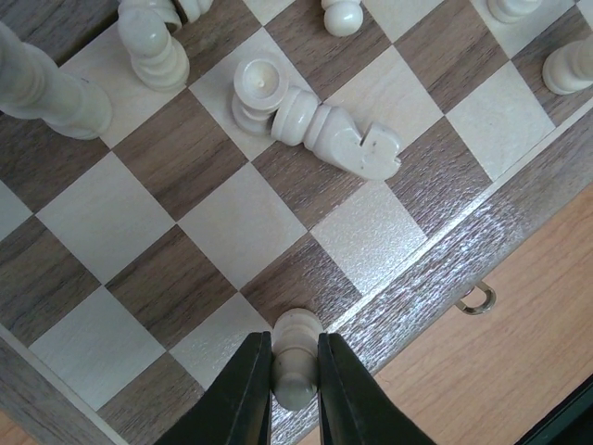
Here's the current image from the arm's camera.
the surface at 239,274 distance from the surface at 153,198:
0.037m.
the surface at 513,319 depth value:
0.160m.
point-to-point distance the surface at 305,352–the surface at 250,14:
0.102m.
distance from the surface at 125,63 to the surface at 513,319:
0.183m.
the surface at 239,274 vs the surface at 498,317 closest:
The surface at 239,274.
